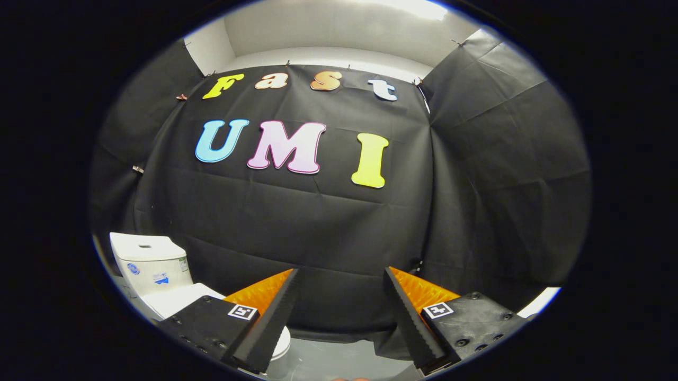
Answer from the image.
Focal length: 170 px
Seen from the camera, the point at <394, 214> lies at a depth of 30.1 in.
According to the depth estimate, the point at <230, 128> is 30.4 in from the camera.
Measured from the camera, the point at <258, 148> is 29.8 in away.
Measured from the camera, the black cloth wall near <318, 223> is 28.4 in away.
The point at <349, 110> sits 33.9 in from the camera.
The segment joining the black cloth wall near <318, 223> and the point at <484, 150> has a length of 31.9 in.
